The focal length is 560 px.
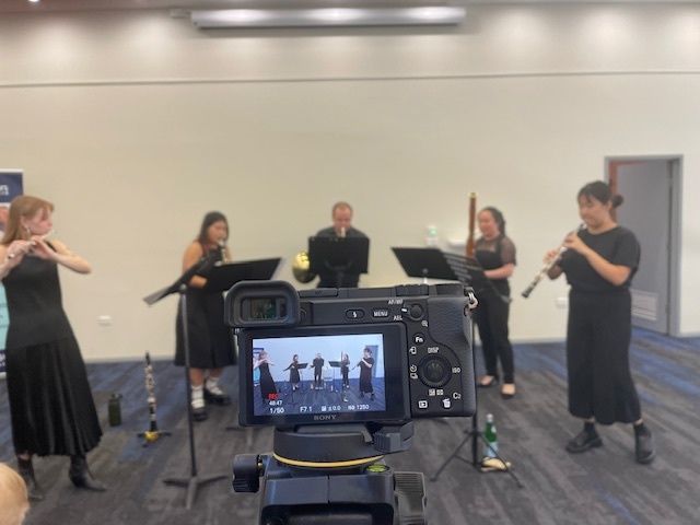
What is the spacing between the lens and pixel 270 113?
571 cm

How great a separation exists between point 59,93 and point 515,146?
4660 mm

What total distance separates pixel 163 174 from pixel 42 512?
367cm

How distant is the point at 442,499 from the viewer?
278cm

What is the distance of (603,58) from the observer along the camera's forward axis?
5.84 m

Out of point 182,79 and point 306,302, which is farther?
point 182,79

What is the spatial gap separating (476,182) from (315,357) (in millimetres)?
5155

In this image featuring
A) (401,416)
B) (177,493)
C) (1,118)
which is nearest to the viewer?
(401,416)

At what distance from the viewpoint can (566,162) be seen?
589cm

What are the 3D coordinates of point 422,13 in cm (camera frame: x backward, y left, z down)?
(-555, -72, -247)

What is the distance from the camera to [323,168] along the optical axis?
579 cm

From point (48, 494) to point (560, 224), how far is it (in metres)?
5.13

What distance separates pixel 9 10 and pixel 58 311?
166 inches

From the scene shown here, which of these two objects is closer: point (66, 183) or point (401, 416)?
point (401, 416)

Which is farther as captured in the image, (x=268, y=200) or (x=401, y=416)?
(x=268, y=200)

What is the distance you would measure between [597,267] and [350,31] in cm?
387

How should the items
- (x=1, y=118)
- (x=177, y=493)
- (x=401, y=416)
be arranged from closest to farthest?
(x=401, y=416) < (x=177, y=493) < (x=1, y=118)

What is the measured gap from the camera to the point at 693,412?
3873 millimetres

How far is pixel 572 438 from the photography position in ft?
11.5

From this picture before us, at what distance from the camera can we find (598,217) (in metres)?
2.97

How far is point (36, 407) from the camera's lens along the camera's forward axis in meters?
2.79

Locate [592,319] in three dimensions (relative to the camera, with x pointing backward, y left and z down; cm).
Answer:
(-307, -133, 31)

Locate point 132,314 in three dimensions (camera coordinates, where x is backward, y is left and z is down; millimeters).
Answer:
(-5809, 2252, 539)
